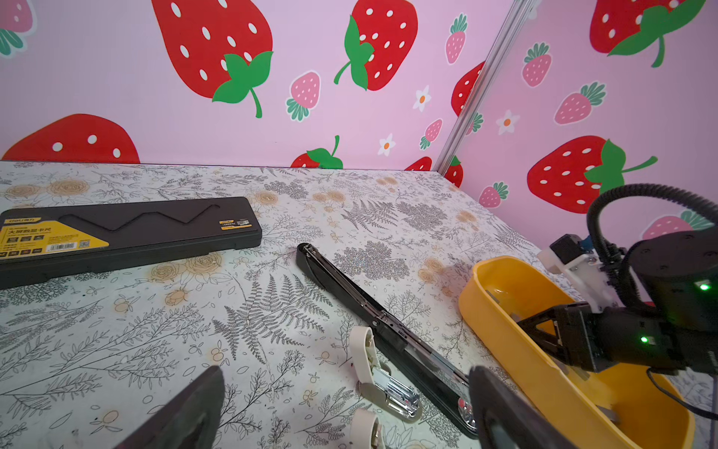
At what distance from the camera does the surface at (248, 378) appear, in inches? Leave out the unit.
9
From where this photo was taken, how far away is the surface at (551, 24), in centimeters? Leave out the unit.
62
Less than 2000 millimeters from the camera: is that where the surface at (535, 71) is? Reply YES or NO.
YES.
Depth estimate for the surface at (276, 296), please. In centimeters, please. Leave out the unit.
31
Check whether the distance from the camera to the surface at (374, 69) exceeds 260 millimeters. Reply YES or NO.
YES.
